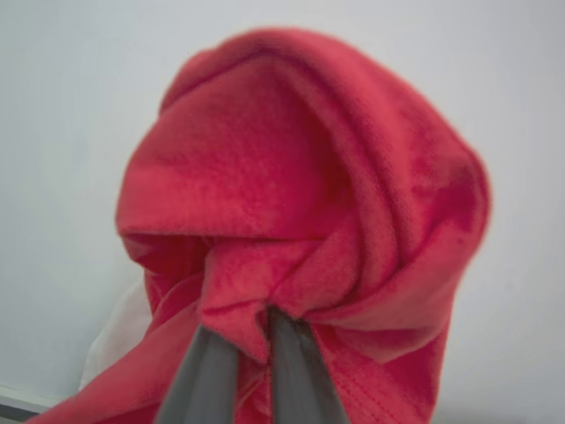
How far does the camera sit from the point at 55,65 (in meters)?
0.274

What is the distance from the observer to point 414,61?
0.316 m

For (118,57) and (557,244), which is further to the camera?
(557,244)

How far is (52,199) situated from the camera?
0.312 m

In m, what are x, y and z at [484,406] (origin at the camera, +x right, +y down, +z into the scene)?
(0.376, 0.359, 0.507)

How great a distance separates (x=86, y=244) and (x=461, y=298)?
1.702 feet

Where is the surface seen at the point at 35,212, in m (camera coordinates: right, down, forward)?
(-0.297, 0.000, 0.314)

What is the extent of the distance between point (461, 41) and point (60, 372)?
0.685 metres

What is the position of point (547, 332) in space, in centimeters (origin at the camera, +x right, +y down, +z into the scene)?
(43.2, 19.5, 46.0)

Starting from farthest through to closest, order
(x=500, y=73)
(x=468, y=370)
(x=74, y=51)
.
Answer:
(x=468, y=370)
(x=500, y=73)
(x=74, y=51)

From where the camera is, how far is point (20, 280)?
33.7cm

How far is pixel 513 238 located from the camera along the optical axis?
0.396m

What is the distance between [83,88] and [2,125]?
0.339 ft

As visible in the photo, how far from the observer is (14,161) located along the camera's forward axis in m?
0.294

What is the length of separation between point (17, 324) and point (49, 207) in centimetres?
19.9

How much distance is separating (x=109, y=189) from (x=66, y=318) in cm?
20.8

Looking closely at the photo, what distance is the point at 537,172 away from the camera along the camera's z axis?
0.370 meters

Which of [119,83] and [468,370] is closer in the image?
[119,83]

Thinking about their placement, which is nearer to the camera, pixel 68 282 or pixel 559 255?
pixel 68 282

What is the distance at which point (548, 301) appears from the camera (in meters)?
0.439

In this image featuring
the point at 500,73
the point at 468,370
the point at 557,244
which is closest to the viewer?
the point at 500,73

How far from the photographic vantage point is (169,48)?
0.284 meters

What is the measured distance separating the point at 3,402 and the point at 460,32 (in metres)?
0.804
